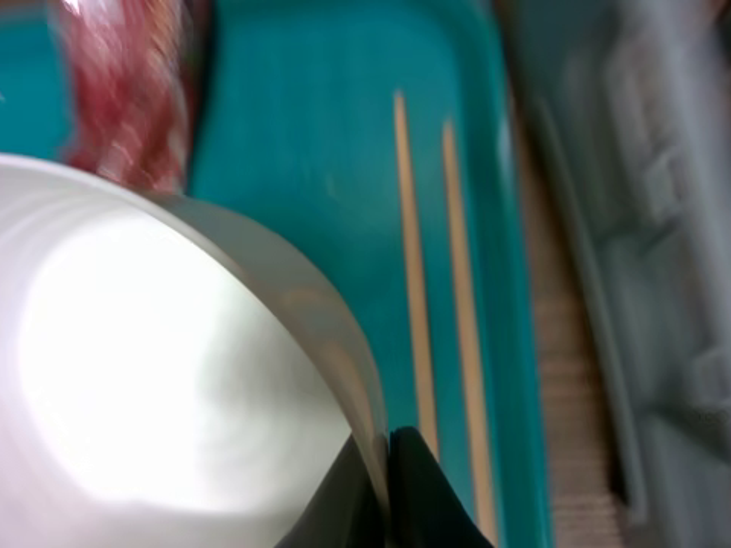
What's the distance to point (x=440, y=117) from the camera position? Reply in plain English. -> Depth: 19.7 centimetres.
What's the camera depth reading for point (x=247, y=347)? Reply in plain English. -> The camera is 13.0 centimetres from point (x=247, y=347).
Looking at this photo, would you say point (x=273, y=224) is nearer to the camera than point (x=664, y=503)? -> no
